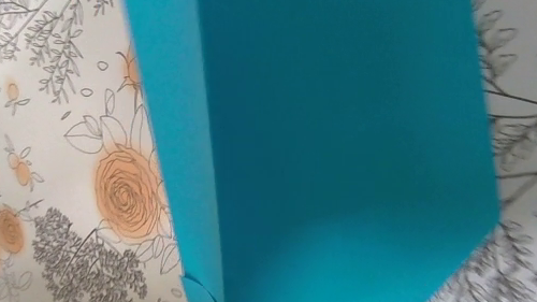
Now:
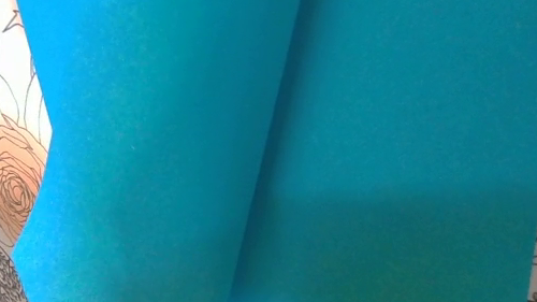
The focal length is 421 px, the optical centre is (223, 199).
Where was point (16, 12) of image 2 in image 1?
[126, 77]
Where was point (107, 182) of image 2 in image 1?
[188, 145]
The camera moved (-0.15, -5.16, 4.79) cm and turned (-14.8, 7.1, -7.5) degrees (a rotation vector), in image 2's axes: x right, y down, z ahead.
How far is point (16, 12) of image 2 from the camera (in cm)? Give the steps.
Same point in image 1: (126, 77)
Lens distortion: small
Without the rotation = (126, 77) rotated by (14.8, -7.1, 7.5) degrees = (80, -79)
Disparity in y = -79 − 12 = -91 px
Pixels from centre = -79 − 199 = -278 px
Depth = (focal length × move down − pixels from centre × move ahead) ÷ disparity = (421 × (-5.16) − (-278) × 4.79) ÷ (-91) = (-2172.36 − (-1331.62)) ÷ (-91) = -840.74 ÷ (-91) = 9.2 cm
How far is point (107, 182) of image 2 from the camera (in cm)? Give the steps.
Same point in image 1: (188, 145)
Lens distortion: small
Without the rotation = (188, 145) rotated by (14.8, -7.1, 7.5) degrees = (146, 18)
Disparity in y = 18 − 182 = -164 px
Pixels from centre = 18 − 199 = -181 px
Depth = (focal length × move down − pixels from centre × move ahead) ÷ disparity = (421 × (-5.16) − (-181) × 4.79) ÷ (-164) = (-2172.36 − (-866.99)) ÷ (-164) = -1305.37 ÷ (-164) = 8.0 cm
